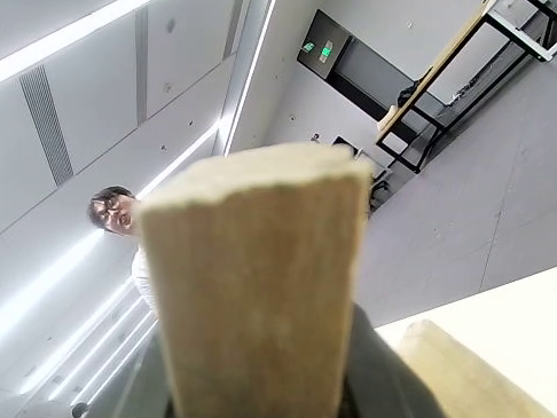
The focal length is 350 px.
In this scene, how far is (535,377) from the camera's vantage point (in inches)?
14.55

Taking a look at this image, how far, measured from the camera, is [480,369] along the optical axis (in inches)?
6.35

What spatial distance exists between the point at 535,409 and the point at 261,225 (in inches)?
7.37

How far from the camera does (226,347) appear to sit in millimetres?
52

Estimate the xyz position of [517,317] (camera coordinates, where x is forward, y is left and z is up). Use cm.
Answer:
(45.4, -31.9, -14.5)

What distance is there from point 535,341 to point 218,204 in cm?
50.0

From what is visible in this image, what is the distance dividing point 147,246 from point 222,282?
1.2 centimetres

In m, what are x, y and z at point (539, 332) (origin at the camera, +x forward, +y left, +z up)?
(0.406, -0.314, -0.149)

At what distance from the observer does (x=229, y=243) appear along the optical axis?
1.93 inches

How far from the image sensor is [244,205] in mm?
49

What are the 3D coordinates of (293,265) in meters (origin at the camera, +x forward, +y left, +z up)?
(0.050, -0.002, -0.008)

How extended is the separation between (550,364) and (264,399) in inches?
17.81

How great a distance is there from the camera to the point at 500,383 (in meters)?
0.159

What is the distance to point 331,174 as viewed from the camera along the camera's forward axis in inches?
1.96

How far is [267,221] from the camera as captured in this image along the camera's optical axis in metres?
0.049

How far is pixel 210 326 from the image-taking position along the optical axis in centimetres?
5.1

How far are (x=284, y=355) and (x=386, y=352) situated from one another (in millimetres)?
27
